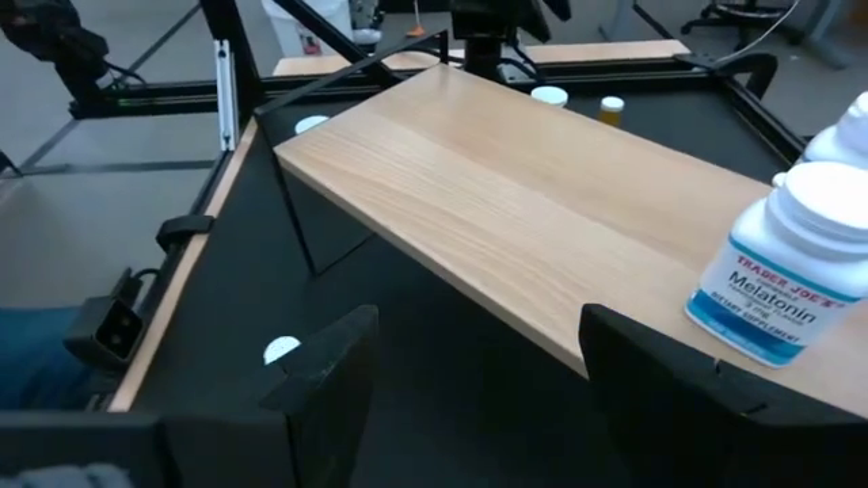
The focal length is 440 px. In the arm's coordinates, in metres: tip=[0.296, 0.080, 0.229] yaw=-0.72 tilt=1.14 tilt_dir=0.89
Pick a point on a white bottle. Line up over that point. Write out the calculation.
White bottle: pixel (838, 144)
Spot straight below the gripper: (477, 460)
Offset right in the image ~ 0.179 m
Offset up in the image ~ 0.120 m
Image right, in the arm's axes = (cos(yaw), sin(yaw)) = (cos(-0.72), sin(-0.72)) = (0.752, -0.659)
Image up, in the arm's axes = (-sin(yaw), cos(yaw)) = (0.659, 0.752)
Move = offset right * image right + offset up * image up = 0.179 * (0.752, -0.659) + 0.120 * (0.659, 0.752) = (0.214, -0.028) m
New position = tip + move = (0.296, 0.080) + (0.214, -0.028) = (0.510, 0.052) m
Length of the move = sqrt(0.214**2 + (-0.028)**2) = 0.216 m
Lined up to begin with (within 0.02 m)? 0.216 >= 0.02, so no
